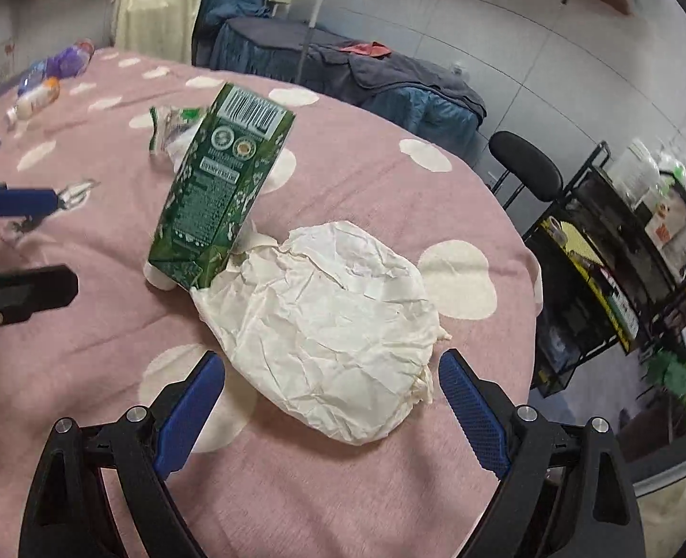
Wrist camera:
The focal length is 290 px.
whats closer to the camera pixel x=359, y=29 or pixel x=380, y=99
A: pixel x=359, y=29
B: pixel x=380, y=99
B: pixel x=380, y=99

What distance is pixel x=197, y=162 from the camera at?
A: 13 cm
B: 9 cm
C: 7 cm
A: 13 cm

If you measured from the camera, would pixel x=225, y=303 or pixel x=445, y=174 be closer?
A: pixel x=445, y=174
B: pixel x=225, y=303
B: pixel x=225, y=303

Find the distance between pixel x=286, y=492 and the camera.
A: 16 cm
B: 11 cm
B: 11 cm

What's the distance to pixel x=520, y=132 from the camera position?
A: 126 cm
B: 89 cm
B: 89 cm

